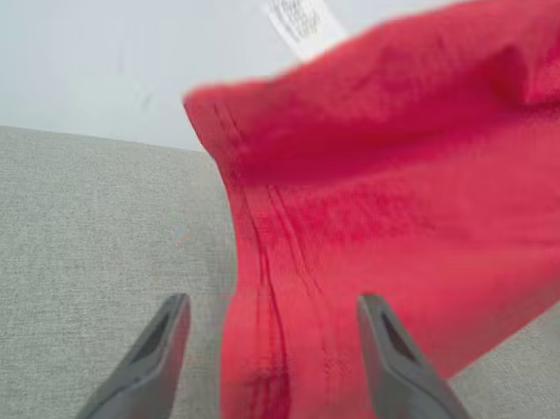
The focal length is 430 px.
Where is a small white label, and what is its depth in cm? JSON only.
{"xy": [305, 18], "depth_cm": 51.0}
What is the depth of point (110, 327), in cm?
21.1
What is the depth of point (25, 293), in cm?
21.2
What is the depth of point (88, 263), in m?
0.24
